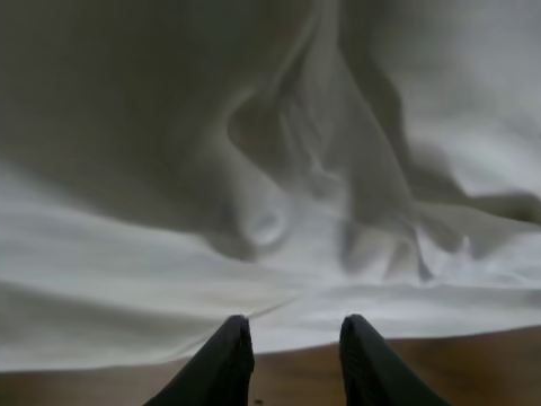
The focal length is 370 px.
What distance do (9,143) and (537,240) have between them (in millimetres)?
186

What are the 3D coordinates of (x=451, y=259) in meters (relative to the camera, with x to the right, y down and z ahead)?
(0.073, 0.023, 0.142)

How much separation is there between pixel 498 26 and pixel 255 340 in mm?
134

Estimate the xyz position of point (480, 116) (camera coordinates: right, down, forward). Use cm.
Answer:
(6.5, -2.7, 10.8)

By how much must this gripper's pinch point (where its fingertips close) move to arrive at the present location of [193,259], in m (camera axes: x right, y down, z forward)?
(-0.031, -0.016, 0.025)

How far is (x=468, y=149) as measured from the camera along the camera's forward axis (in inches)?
4.53

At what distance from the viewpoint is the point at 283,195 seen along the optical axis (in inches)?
4.40

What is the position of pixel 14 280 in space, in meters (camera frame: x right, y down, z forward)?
(-0.078, 0.024, 0.117)

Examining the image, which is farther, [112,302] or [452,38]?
[112,302]

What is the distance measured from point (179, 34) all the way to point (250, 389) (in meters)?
0.172

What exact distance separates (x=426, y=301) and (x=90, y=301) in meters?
0.134

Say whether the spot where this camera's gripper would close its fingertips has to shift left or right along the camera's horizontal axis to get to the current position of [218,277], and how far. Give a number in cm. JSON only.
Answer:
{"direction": "left", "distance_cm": 2.4}

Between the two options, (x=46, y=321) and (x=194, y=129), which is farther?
(x=46, y=321)

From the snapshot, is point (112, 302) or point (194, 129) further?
point (112, 302)

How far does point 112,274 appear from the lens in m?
0.121

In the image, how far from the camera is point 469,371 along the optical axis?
8.90 inches

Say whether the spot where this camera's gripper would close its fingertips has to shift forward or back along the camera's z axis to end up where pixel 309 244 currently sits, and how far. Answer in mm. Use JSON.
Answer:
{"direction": "forward", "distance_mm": 29}

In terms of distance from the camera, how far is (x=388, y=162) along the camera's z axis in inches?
4.45

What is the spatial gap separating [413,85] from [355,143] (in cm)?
2.2

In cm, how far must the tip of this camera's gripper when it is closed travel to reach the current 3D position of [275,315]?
4.8

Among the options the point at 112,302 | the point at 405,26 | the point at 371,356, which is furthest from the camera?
the point at 112,302

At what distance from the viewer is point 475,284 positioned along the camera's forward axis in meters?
0.155

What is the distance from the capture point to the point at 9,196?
0.100m

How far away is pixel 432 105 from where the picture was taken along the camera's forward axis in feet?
0.341

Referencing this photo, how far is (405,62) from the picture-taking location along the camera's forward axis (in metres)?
0.095

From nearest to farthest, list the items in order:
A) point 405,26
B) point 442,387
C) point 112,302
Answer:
point 405,26, point 112,302, point 442,387

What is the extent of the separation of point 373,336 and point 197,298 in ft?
0.237
